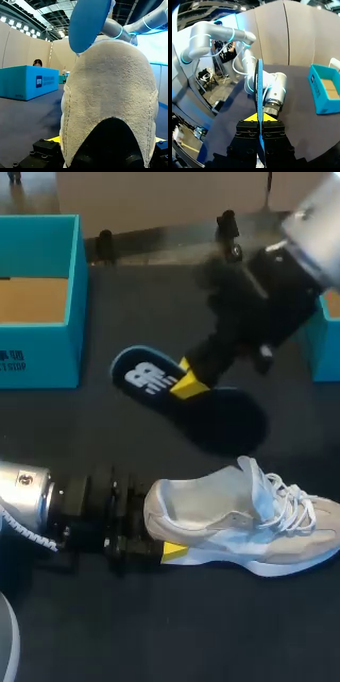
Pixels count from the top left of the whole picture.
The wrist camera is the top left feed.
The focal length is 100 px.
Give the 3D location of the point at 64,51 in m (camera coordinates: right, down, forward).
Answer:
(-0.550, -0.854, 2.595)

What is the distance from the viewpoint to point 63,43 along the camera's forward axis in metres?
2.592

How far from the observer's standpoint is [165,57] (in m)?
1.166

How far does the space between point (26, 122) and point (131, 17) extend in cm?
527.4

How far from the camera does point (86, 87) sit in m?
0.069

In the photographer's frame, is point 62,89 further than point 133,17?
No

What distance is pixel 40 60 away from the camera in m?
1.842

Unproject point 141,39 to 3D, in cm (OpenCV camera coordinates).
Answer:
(93.0, -81.2, 140.7)

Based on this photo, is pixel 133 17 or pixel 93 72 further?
pixel 133 17

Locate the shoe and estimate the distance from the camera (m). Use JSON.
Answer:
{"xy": [108, 88], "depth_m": 0.063}

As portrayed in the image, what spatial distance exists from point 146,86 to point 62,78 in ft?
6.183

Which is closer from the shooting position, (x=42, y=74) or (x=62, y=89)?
(x=42, y=74)

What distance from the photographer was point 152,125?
0.054 metres

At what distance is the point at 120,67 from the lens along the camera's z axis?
2.53 inches

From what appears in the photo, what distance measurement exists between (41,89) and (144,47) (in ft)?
5.344

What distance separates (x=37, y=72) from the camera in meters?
0.442

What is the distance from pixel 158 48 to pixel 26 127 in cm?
179.1

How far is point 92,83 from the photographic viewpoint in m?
0.068
